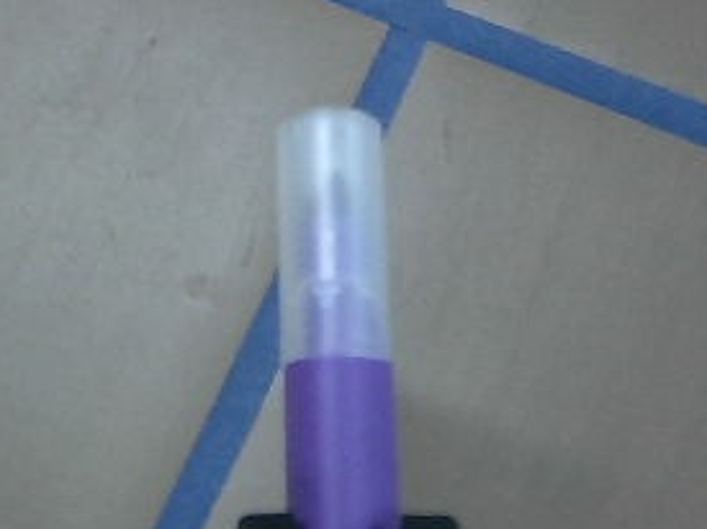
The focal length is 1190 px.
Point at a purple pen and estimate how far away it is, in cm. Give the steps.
Position in the image: (332, 245)
Endpoints: (288, 437), (393, 432)
Size in pixels = √((393 - 288)² + (437 - 432)²) = 105 px
Physical size ≈ 1.4 cm
Distance = focal length · physical size / size in pixels = 1190 · 1.4 / 105 = 15.9 cm
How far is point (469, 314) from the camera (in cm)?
26.7
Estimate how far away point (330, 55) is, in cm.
29.0
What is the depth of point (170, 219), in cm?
28.2
